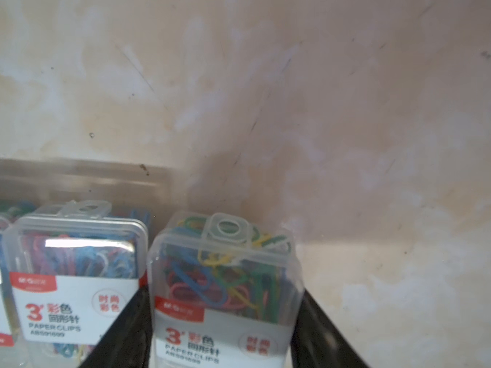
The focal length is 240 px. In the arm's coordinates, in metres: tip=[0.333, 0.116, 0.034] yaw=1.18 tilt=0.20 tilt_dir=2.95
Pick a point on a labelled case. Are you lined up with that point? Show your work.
Labelled case: pixel (223, 270)
Going straight down, the gripper lands at: (220, 298)
Gap right in the image ≈ 0.001 m
Gap up in the image ≈ 0.020 m
Image right, in the arm's axes = (cos(yaw), sin(yaw)) = (cos(1.18), sin(1.18)) = (0.381, 0.925)
Image up, in the arm's axes = (-sin(yaw), cos(yaw)) = (-0.925, 0.381)
Move = gap right · image right + gap up · image up = 0.001 · (0.381, 0.925) + 0.020 · (-0.925, 0.381) = (-0.018, 0.009) m
Goal = tip + move = (0.333, 0.116) + (-0.018, 0.009) = (0.315, 0.125) m
Length of the move = √((-0.018)² + 0.009²) = 0.02012 m
Lined up (within 0.02 m)? 0.02012 ≥ 0.02, so no
